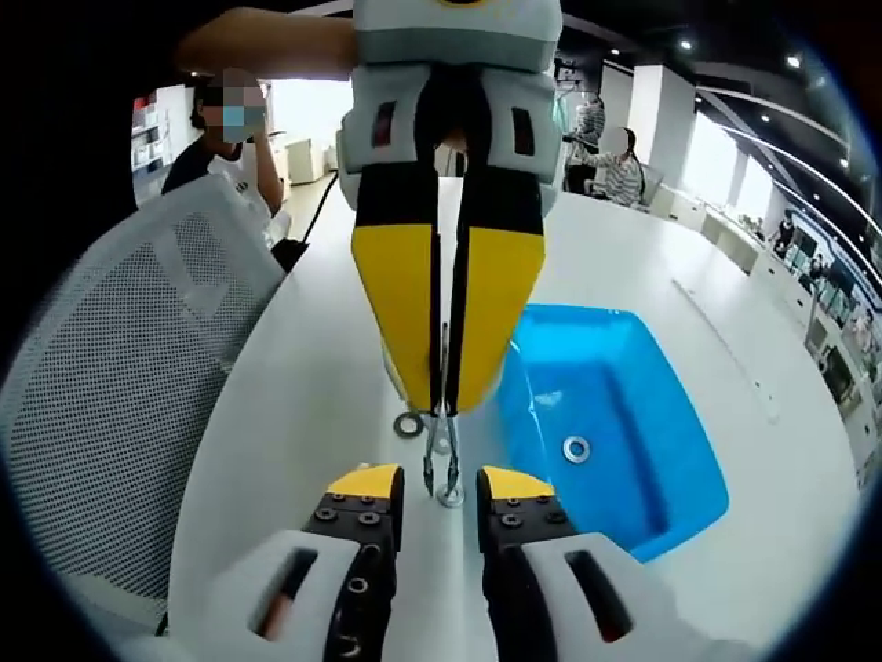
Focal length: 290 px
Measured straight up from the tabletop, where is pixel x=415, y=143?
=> About 15.6 cm.
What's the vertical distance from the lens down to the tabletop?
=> About 16.5 cm.
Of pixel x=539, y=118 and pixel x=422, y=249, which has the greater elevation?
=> Pixel x=539, y=118.
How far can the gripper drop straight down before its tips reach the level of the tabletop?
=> About 3.4 cm.
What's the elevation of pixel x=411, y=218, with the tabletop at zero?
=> About 13.8 cm.
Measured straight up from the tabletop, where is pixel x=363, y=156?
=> About 15.2 cm.
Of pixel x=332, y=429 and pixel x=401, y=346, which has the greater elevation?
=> Pixel x=401, y=346.
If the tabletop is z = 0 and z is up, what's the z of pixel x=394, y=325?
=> About 11.9 cm.
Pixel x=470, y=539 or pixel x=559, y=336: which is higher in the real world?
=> Pixel x=559, y=336.
